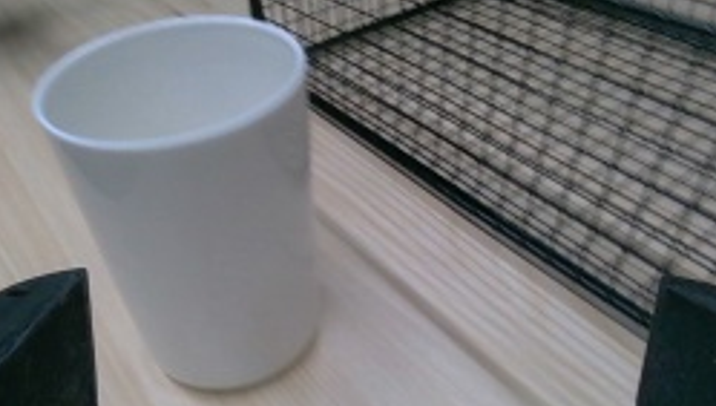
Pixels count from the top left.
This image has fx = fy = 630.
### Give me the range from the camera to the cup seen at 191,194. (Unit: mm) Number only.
149

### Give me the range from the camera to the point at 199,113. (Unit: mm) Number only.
206

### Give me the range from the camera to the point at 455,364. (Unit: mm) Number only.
216

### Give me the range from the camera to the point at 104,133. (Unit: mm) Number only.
187

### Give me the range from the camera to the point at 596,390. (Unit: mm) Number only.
207

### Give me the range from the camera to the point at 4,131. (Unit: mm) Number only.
346

